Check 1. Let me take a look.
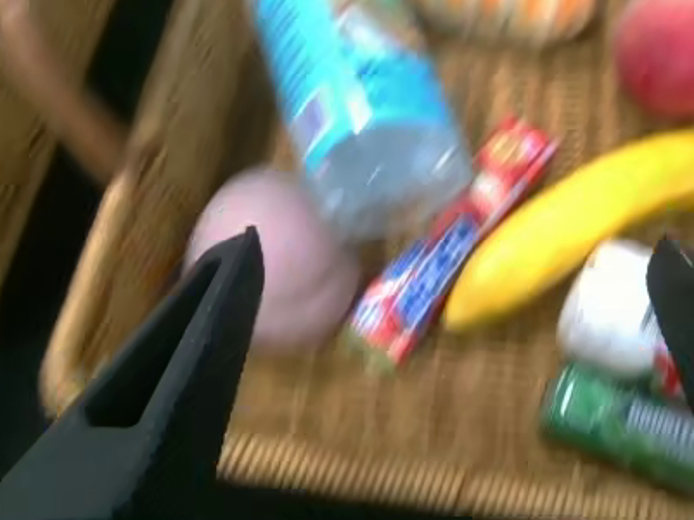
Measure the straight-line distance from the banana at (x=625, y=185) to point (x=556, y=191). 29 mm
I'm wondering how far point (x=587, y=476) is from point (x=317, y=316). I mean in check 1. 129 mm
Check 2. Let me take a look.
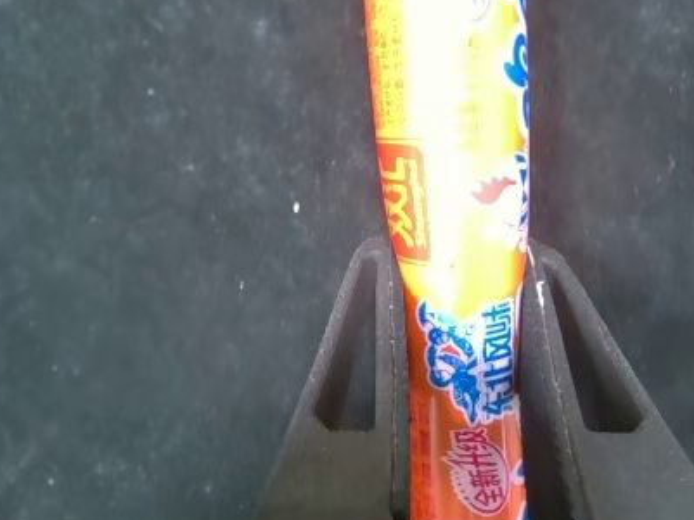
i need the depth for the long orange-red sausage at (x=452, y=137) 91 mm
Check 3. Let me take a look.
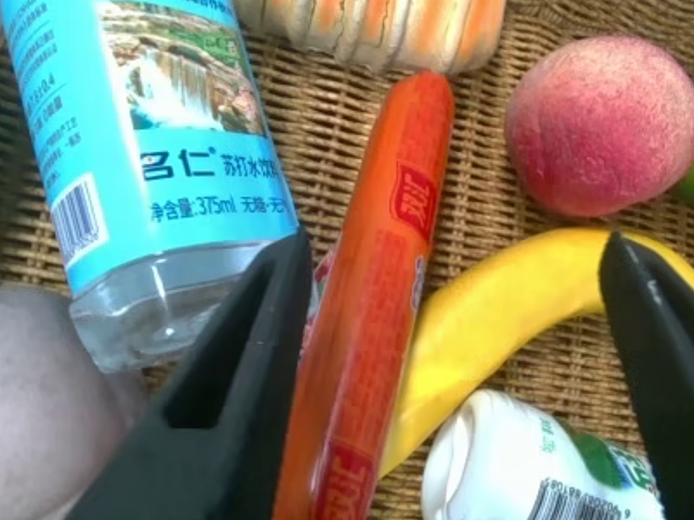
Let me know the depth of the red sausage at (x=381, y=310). 159 mm
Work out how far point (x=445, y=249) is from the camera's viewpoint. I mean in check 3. 225 mm
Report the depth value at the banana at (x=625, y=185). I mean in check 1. 224 mm
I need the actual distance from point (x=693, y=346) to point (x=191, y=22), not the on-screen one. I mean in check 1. 210 mm
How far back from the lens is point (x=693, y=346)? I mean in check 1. 104 mm
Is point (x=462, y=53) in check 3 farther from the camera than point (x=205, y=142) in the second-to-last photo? Yes
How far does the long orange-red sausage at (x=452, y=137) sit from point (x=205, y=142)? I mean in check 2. 50 mm
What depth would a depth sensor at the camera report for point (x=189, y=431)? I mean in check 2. 125 mm
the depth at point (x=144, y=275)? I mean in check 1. 217 mm
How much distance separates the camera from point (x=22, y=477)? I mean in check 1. 76 mm
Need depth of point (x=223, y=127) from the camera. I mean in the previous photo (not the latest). 113 mm
